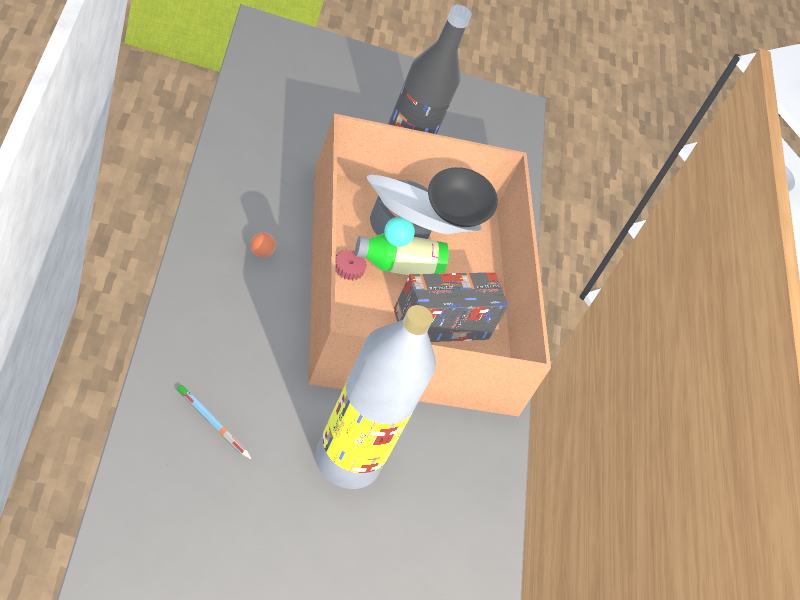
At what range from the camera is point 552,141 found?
3646mm

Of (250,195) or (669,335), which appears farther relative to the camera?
(669,335)

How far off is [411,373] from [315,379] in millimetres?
281

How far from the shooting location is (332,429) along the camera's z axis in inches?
62.86

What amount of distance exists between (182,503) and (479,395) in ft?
1.421

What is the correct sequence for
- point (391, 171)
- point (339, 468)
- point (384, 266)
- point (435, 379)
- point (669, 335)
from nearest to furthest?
point (339, 468)
point (435, 379)
point (384, 266)
point (391, 171)
point (669, 335)

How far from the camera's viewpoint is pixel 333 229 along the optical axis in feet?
5.742

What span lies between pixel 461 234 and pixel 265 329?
1.243ft

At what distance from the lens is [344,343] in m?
1.661

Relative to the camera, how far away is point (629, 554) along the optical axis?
209.2 cm

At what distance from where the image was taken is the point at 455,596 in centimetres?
159.8

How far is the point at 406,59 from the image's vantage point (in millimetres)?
2205

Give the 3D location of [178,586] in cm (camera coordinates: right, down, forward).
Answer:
(-25.6, 33.2, 150.1)

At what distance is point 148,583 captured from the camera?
4.896 feet

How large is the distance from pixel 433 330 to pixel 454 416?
0.126 m

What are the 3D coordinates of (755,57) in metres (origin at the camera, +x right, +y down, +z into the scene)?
(0.588, -0.401, 2.145)

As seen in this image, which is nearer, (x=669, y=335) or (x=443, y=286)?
(x=443, y=286)
